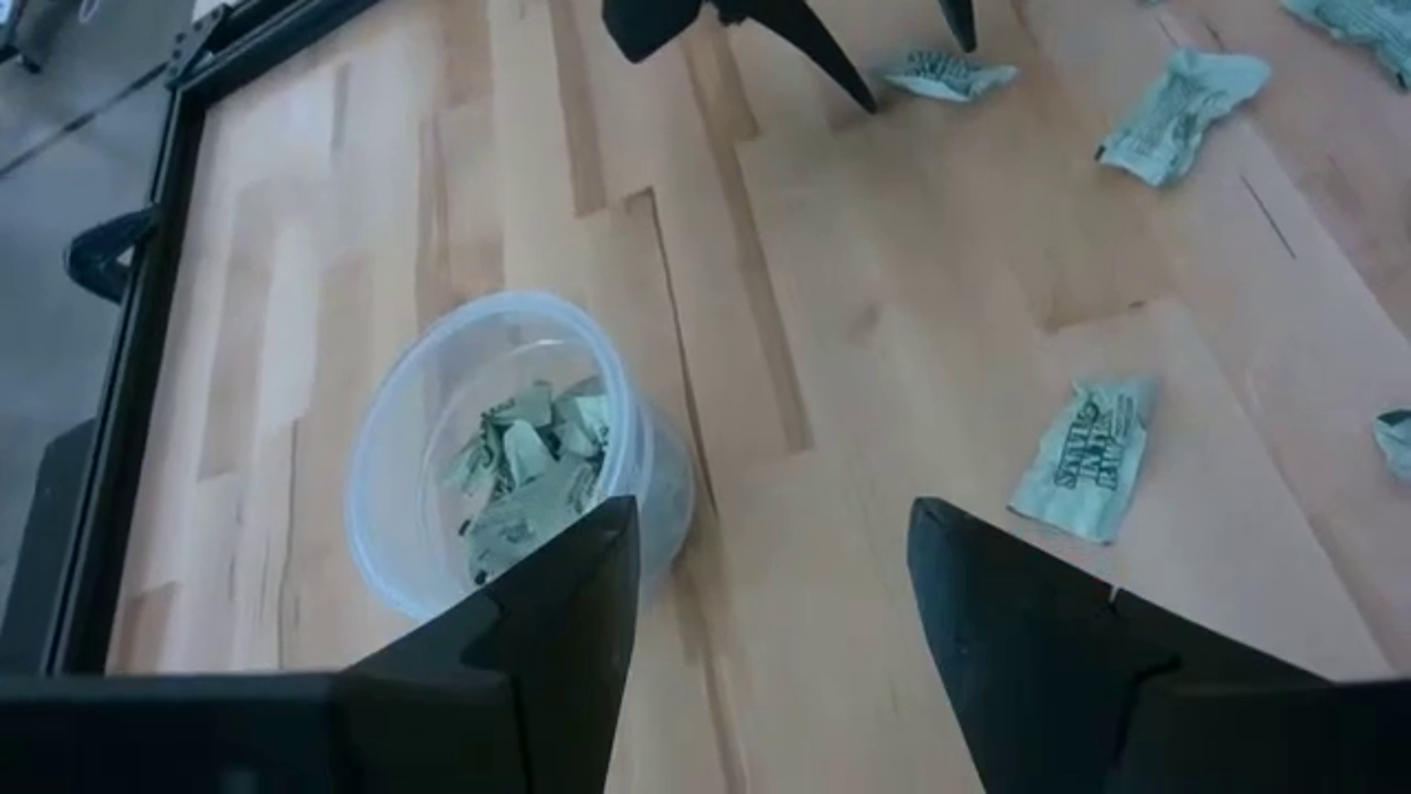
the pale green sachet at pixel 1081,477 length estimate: 0.053 meters
